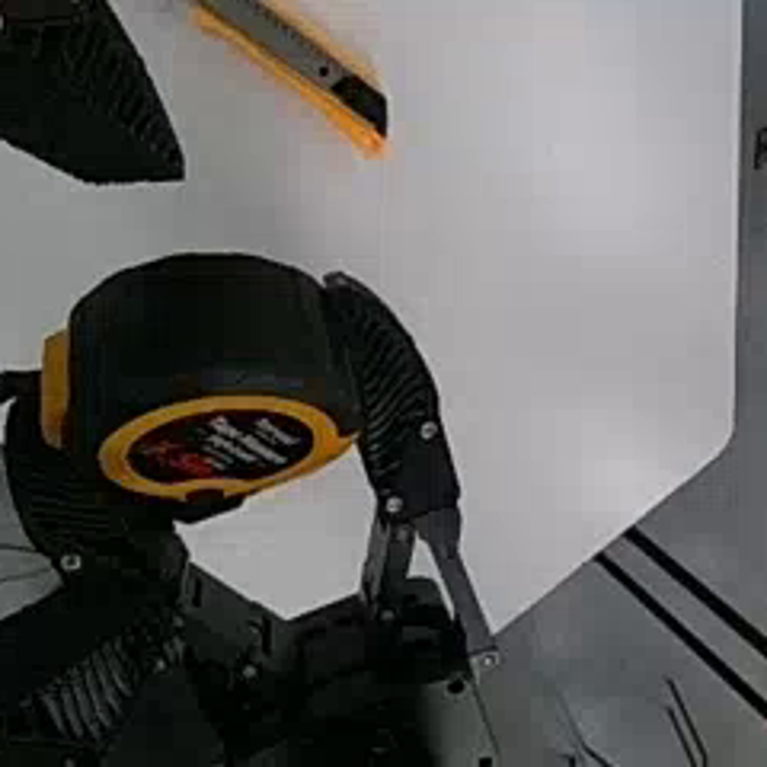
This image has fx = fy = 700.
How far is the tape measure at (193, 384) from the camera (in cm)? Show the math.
Actual size ≈ 6.9 cm
Edge pixels: (41, 435), (329, 339)
Size in the image = √((329 − 41)² + (435 − 339)²) = 304 px
Distance = focal length × actual size / size in the image = 700 × 6.9 / 304 = 15.9 cm
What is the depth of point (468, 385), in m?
0.567
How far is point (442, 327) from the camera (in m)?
0.523
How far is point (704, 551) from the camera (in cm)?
299.1
